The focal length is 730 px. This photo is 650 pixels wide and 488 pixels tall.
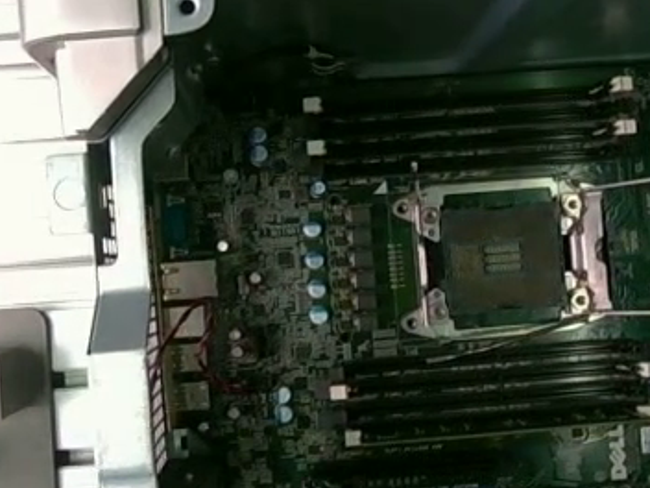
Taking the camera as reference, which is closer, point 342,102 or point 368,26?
point 368,26

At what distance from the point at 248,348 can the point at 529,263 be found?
141 millimetres

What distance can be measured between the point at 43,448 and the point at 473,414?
21.2 cm

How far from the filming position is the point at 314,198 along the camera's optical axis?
13.89 inches

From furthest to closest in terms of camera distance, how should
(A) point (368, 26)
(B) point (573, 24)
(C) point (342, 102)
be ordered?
(C) point (342, 102) > (B) point (573, 24) > (A) point (368, 26)

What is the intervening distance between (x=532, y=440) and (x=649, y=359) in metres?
0.067

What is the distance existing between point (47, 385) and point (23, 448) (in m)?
0.033

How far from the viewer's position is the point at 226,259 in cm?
34.9

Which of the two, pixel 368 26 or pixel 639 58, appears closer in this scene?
pixel 368 26

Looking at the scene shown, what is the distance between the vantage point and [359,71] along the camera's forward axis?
1.123ft

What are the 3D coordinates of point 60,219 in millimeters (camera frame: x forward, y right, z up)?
(215, -79, 7)

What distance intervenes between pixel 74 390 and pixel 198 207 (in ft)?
0.369

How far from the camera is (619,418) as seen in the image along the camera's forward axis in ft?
1.135

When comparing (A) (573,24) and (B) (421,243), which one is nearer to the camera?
(A) (573,24)

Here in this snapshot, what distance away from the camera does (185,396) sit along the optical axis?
33.0 cm

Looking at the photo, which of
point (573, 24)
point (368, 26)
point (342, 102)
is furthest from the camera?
point (342, 102)

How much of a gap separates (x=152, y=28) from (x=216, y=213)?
0.494 feet

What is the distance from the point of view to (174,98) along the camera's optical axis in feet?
0.719

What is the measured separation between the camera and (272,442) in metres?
0.347

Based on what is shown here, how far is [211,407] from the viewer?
1.114 ft

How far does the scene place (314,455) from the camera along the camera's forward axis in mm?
348

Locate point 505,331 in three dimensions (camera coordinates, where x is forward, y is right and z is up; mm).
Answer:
(356, 86, -42)

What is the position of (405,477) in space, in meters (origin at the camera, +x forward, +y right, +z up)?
(0.351, 0.038, -0.113)
